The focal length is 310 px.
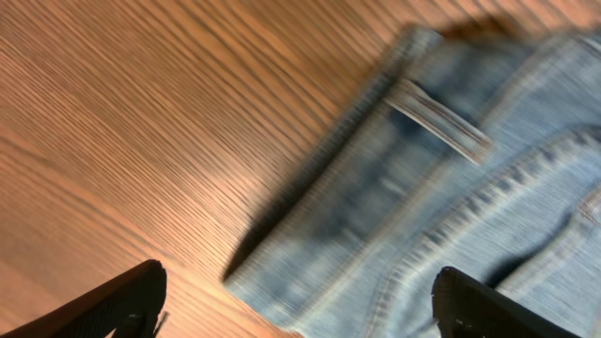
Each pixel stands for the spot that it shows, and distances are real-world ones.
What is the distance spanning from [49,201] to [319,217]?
208 millimetres

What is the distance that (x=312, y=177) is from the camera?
0.187 meters

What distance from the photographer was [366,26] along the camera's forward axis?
15.3 cm

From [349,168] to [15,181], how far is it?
0.242 m

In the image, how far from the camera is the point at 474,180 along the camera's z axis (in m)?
0.132

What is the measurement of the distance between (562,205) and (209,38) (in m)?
0.189

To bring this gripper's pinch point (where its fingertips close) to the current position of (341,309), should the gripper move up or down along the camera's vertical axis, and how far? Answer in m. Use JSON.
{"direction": "down", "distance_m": 0.038}

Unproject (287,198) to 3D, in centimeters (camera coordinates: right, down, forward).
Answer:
(-0.9, 1.8, 19.4)

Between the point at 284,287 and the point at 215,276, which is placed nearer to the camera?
the point at 284,287

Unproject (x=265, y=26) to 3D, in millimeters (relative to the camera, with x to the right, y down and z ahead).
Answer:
(-19, -75, 159)

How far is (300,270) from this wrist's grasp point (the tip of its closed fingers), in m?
0.056

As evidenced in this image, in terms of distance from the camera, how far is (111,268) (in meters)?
0.239

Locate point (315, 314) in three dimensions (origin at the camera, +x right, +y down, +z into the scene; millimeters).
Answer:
(7, 73, 153)

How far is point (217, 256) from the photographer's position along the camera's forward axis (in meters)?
0.220

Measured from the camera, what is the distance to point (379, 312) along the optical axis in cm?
16.5

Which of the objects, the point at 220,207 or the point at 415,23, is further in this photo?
the point at 220,207

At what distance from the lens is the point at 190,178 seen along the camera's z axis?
0.199m

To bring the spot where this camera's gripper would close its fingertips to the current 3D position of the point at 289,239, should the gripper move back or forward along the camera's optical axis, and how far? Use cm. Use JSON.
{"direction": "forward", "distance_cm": 5.3}

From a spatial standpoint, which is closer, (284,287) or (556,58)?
(556,58)

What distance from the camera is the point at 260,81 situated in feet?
0.557

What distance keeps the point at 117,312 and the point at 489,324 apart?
87 mm

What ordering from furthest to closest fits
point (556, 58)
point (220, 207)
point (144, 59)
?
point (220, 207) > point (144, 59) > point (556, 58)

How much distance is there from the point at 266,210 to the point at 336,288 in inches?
2.81

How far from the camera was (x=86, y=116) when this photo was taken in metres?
0.192

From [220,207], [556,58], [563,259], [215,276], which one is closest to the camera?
[556,58]

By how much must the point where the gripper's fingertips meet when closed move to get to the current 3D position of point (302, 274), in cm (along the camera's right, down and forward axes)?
(0.2, 1.8, 5.4)

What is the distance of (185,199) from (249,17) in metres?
0.122
